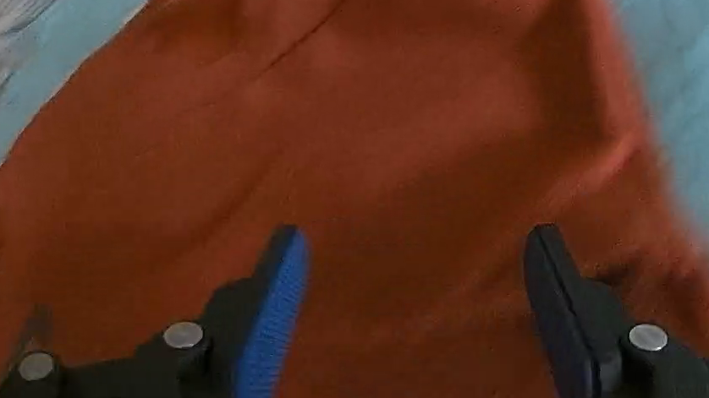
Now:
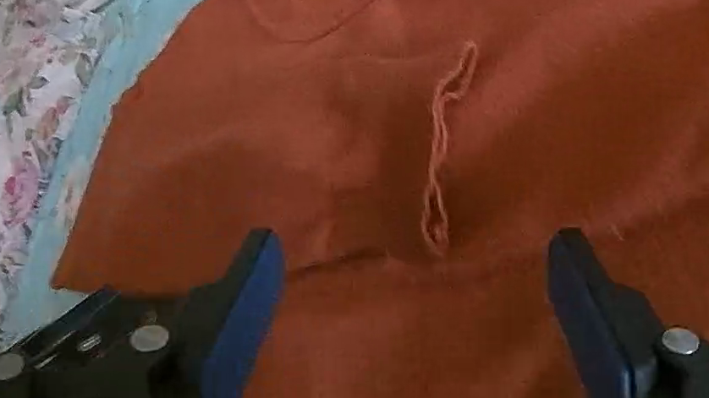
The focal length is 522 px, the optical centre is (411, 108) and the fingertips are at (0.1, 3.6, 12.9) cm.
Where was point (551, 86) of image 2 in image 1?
[383, 195]
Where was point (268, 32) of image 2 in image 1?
[156, 91]
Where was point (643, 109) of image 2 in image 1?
[455, 227]
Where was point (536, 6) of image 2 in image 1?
[384, 113]
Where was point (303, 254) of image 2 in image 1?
[167, 308]
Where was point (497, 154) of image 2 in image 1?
[329, 251]
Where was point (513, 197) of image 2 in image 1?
[338, 293]
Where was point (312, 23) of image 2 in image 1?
[194, 91]
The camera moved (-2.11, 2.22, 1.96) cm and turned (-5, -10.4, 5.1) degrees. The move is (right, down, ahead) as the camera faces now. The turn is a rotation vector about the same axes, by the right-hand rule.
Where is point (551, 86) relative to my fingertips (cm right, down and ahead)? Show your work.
Match in image 1: (383, 195)
Lens distortion: small
With the camera's turn undone = (383, 195) rotated by (5, 10.4, -5.1) degrees = (484, 147)
Parallax in x = 484 - 551 = -67 px
Pixels from centre = 484 - 411 = 73 px
Depth = (focal length * move right - pixels from centre * move ahead) / parallax = (522 * (-2.11) - 73 * 1.96) / (-67) = (-1101.42 - 143.08) / (-67) = -1244.5 / (-67) = 18.6 cm
Right of the camera = (x - centre x) * depth / focal length = (551 - 411) * 18.6 / 522 = 5.0 cm
Down from the camera = (y - centre y) * depth / focal length = (86 - 108) * 18.6 / 522 = -0.8 cm
From the fingertips = (right, down, depth) - fingertips = (5.0, -0.8, 18.6) - (0.1, 3.6, 12.9) = (4.9, -4.4, 5.7) cm
Is that point where the fingertips would close? no
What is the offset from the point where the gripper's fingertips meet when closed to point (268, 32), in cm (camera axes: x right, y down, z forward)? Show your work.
Match in image 1: (156, 91)
Lens distortion: too large to triangulate
Estimated depth ~ 31.8 cm
Right of the camera ~ -9.0 cm
Down from the camera ~ -4.8 cm
From the fingertips = (right, down, depth) - fingertips = (-9.0, -4.8, 31.8) - (0.1, 3.6, 12.9) = (-9.1, -8.4, 18.9) cm
Is that point where the fingertips would close? no
